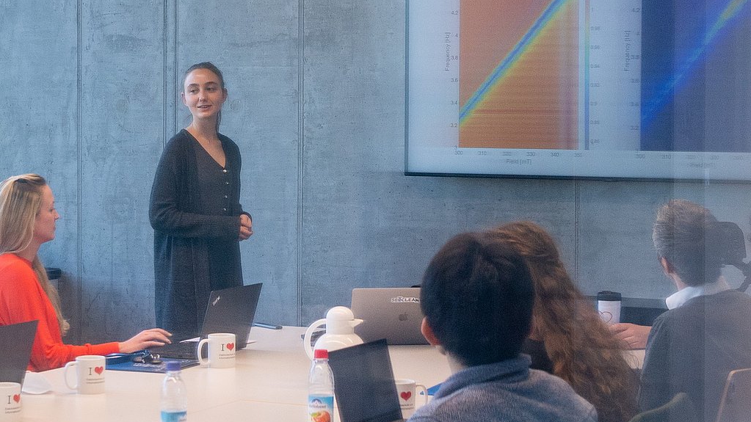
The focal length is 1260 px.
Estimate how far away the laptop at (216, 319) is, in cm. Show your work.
Endpoints: (156, 351), (262, 285)
True size ≈ 37.8 cm
Size in pixels = √((262 − 156)² + (351 − 285)²) = 125 px
Depth = focal length × true size / size in pixels = 1260 × 37.8 / 125 = 381.0 cm
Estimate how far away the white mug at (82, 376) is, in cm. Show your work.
Endpoints: (63, 372), (105, 372)
True size ≈ 10.7 cm
Size in pixels = 105 − 63 = 42 px
Depth = focal length × true size / size in pixels = 1260 × 10.7 / 42 = 321.0 cm
